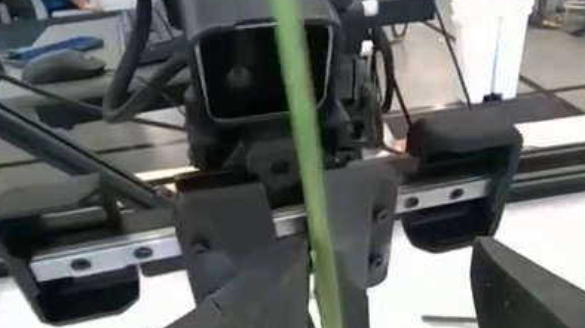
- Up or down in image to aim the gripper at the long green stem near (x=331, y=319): Down.
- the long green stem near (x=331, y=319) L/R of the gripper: Left.
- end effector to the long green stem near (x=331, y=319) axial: 2 cm.
